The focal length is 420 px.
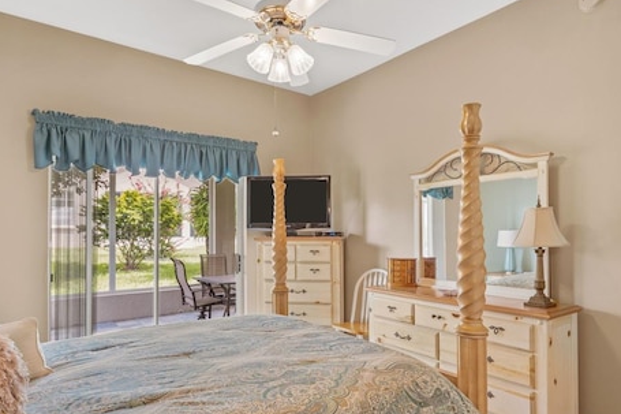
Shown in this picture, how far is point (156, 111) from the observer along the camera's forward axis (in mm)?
3918

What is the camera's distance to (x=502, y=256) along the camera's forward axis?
293cm

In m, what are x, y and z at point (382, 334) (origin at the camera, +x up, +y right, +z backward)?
(-1.01, 0.58, -3.22)

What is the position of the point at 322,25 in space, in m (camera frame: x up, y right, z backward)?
(1.40, 0.10, -3.34)

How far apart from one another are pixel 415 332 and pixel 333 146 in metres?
2.35

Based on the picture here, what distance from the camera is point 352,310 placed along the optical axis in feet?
13.7

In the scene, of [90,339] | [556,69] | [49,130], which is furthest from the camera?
[49,130]

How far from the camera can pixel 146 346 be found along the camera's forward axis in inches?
71.4

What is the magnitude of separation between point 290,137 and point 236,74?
34.4 inches

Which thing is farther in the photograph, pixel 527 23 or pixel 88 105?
pixel 88 105

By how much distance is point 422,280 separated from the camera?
11.3 ft

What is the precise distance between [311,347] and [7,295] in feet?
8.76

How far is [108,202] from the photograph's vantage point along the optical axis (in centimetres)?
371

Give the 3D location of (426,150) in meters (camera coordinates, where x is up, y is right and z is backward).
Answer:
(0.48, 1.01, -3.62)

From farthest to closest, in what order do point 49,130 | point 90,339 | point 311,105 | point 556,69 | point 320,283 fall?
point 311,105 → point 320,283 → point 49,130 → point 556,69 → point 90,339

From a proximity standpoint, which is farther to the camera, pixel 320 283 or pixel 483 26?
pixel 320 283

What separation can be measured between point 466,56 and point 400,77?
692 millimetres

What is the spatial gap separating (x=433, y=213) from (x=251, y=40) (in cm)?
204

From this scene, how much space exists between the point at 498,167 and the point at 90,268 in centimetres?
337

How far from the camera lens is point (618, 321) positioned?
2394mm

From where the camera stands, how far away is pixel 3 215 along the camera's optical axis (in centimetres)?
315

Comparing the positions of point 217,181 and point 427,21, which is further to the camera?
point 217,181

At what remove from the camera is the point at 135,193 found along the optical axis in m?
3.87
